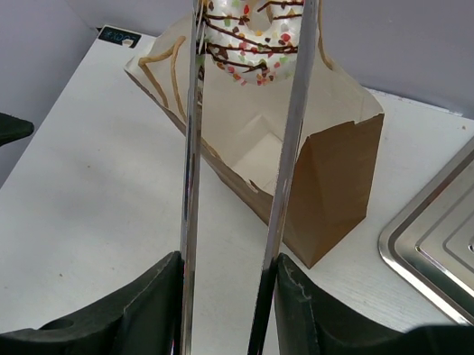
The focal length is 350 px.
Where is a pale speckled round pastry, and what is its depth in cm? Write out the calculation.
Location: (247, 40)
Endpoints: (205, 42), (298, 42)
Span in the image = 298 - 205 = 93 px
Physical span ~ 3.5 cm
Depth = focal length * physical span / span in the image = 350 * 3.5 / 93 = 13.2 cm
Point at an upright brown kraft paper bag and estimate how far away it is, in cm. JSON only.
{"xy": [333, 180], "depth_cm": 33.3}
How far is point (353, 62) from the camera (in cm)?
52.2
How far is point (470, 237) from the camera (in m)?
0.452
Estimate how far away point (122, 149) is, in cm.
65.8
